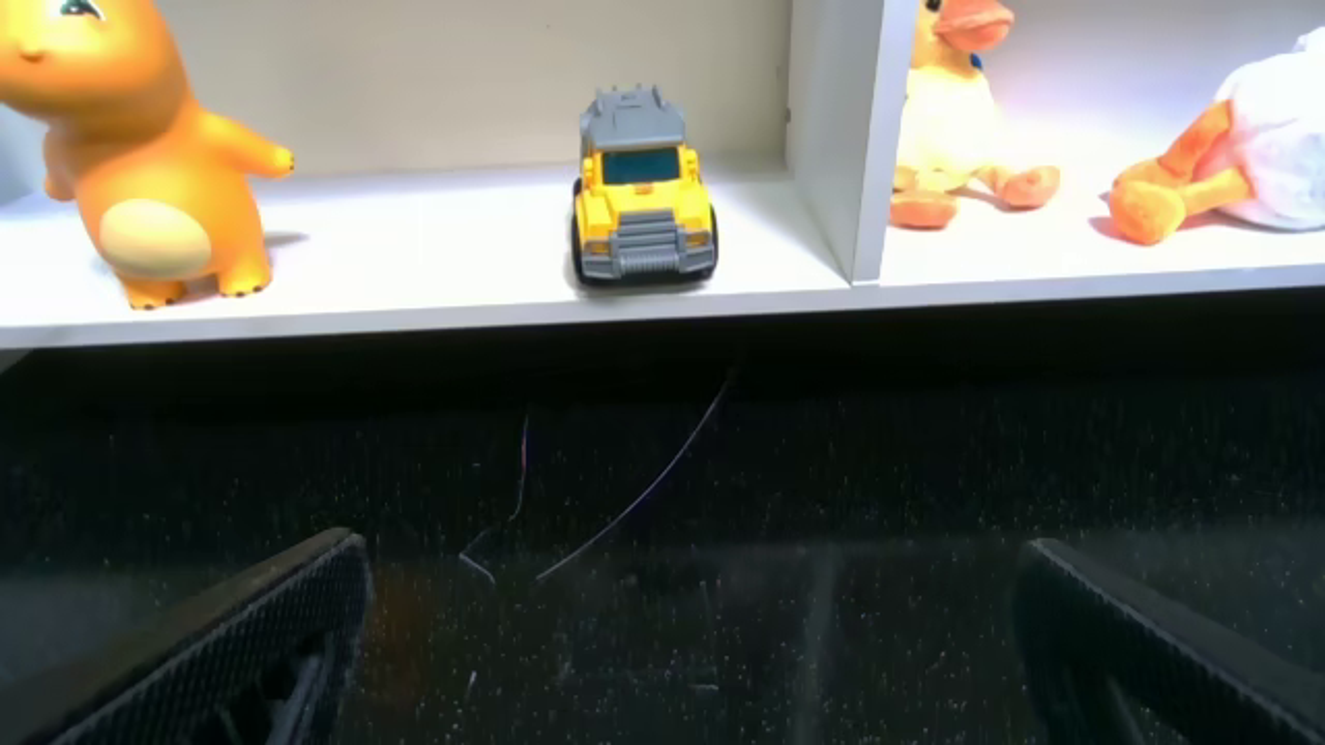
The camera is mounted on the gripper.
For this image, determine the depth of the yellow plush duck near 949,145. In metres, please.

Approx. 0.34 m.

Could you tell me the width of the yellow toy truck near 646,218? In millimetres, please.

Approx. 54 mm.

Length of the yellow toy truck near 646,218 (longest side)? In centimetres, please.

Approx. 8 cm.

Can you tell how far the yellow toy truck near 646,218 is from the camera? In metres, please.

Approx. 0.27 m.

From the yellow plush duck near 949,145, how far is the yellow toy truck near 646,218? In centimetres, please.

Approx. 18 cm.

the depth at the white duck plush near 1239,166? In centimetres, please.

Approx. 30 cm.

